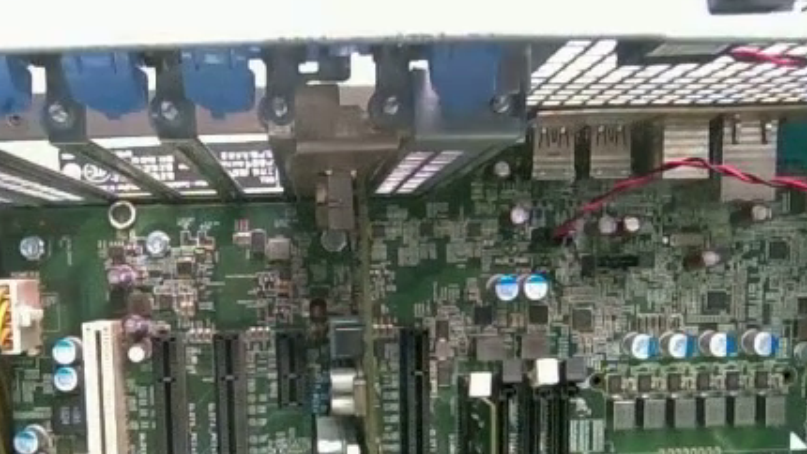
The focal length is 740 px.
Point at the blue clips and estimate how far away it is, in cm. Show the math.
Location: (106, 83)
Edges: (68, 87), (144, 83)
Apparent span = sqrt((144 - 68)^2 + (87 - 83)^2) = 76 px
Actual span: about 1.3 cm
Depth = focal length * actual span / apparent span = 740 * 1.3 / 76 = 12.7 cm
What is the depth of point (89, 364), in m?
0.23
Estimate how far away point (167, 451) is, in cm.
24.5
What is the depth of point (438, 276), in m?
0.25
